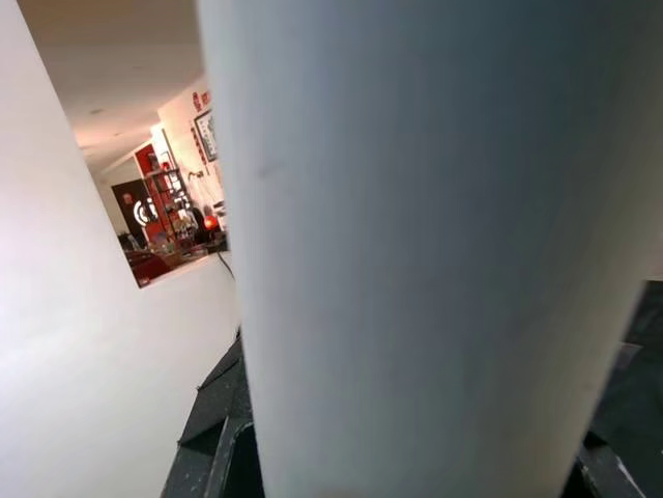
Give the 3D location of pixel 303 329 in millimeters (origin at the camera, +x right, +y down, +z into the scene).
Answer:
(-4, 11, 53)

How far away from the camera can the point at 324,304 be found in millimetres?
51

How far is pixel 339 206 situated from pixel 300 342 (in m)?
0.019

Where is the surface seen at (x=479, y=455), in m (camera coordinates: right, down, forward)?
(0.020, 0.030, 0.058)

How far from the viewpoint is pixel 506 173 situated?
42 millimetres

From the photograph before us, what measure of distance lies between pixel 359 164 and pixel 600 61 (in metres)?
0.025

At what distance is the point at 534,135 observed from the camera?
41 mm

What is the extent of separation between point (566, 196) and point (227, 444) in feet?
0.187

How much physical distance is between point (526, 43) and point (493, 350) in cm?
3.4

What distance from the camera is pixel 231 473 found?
6.1 centimetres

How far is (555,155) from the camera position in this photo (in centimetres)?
4.2

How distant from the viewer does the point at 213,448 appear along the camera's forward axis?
2.47 inches

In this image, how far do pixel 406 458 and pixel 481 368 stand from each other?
17 mm

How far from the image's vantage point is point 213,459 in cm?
6.2

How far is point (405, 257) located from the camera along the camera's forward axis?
4.7cm

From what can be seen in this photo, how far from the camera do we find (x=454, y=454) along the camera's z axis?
57 mm

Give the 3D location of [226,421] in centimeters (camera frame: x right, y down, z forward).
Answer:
(-1.7, 2.8, 6.5)
